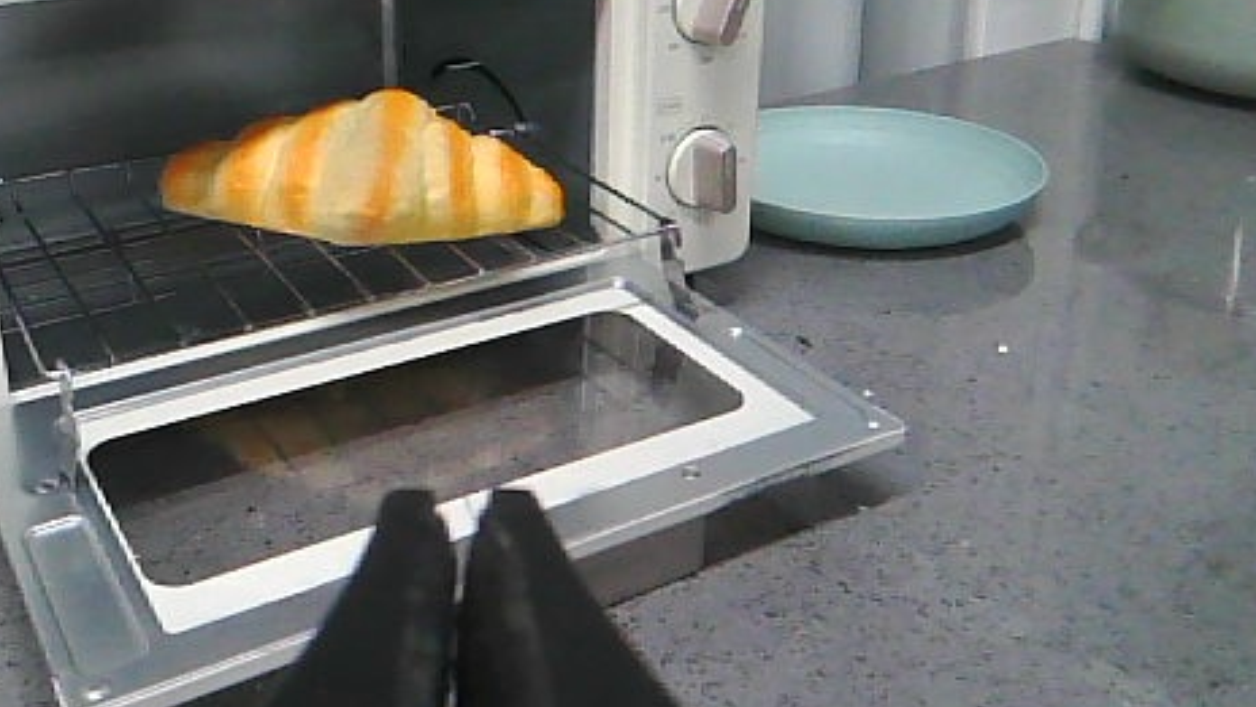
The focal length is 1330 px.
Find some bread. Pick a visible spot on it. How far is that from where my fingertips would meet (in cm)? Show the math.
Where the fingertips would meet: at (454, 586), depth ≈ 11.6 cm
Bread: at (364, 172), depth ≈ 48.3 cm
Ahead = object depth - fingertip depth = 48.3 - 11.6 = 36.7 cm
Right of the fingertips ≈ -3.4 cm
Down from the fingertips ≈ -4.6 cm
Distance = √(ahead² + right² + down²) = √(36.7² + (-3.4)² + (-4.6)²) = 37.1 cm
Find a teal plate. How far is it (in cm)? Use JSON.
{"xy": [851, 177], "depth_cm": 78.3}
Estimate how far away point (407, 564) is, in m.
0.095
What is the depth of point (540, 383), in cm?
55.9
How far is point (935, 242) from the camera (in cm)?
68.5
